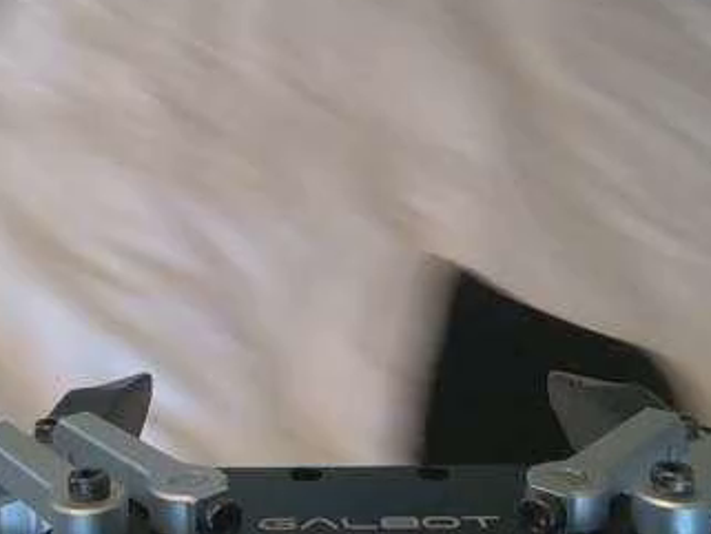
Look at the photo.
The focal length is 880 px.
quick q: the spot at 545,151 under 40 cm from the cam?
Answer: No
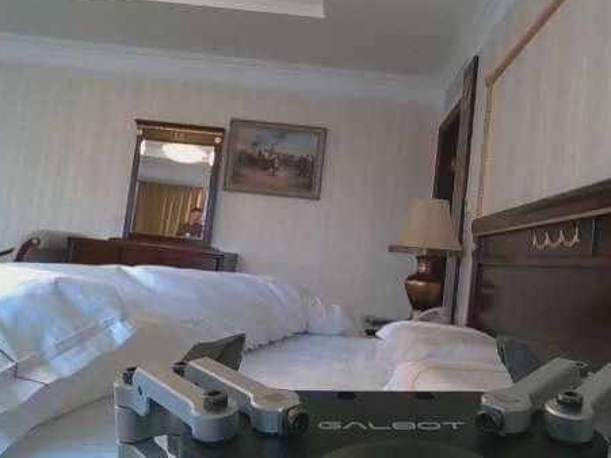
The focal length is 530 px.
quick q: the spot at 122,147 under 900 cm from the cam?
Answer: Yes
